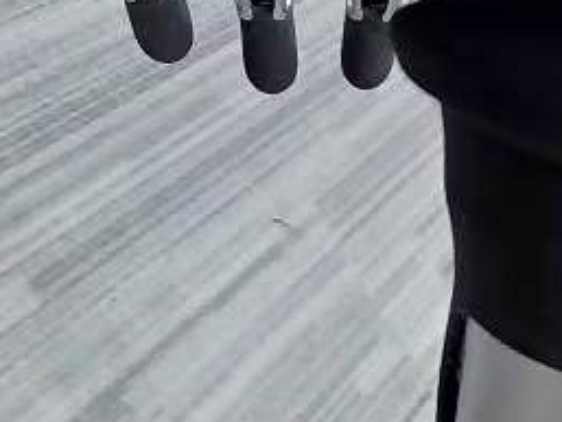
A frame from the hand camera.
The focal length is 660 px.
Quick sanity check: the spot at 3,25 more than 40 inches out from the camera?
No
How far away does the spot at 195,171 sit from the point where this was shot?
I'd estimate 28.5 inches.
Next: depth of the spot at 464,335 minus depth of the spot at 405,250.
Just about -30.2 inches.
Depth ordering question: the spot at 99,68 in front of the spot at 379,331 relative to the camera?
Yes
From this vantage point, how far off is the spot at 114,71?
I'd estimate 27.5 inches.
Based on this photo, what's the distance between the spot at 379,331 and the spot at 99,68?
Straight line: 17.0 inches.
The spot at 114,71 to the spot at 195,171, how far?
Somewhere around 5.0 inches.
